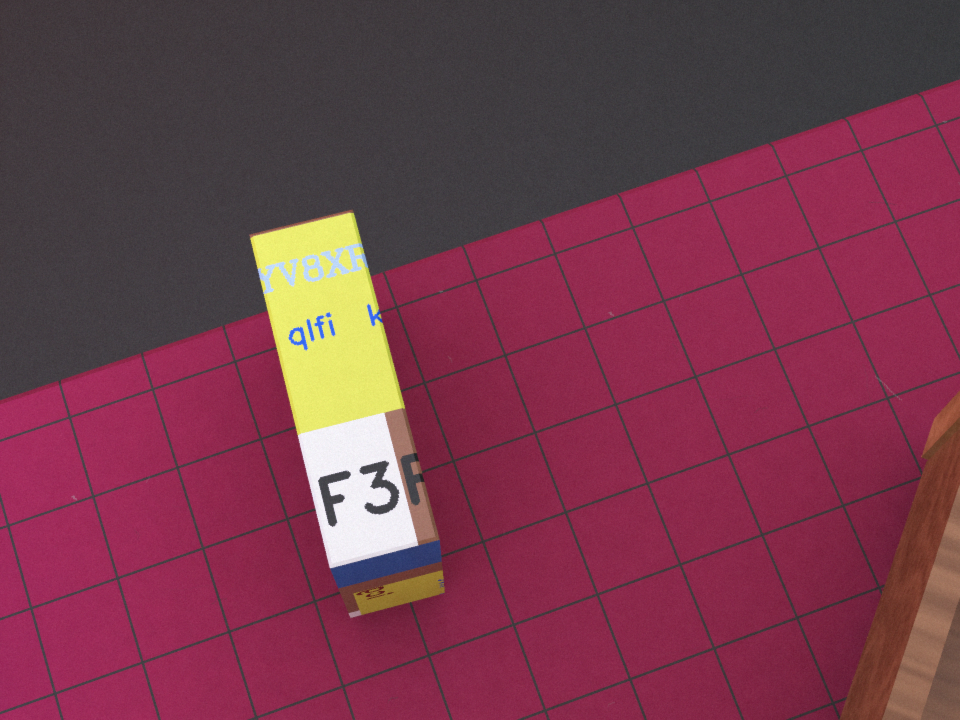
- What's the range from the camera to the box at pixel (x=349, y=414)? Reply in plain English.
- Somewhere near 40.9 centimetres.
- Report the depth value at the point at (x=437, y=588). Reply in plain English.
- Maybe 45.6 centimetres.
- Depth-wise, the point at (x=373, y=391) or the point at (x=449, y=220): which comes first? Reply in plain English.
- The point at (x=373, y=391).
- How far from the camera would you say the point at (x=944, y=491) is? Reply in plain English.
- Depth: 41.9 centimetres.
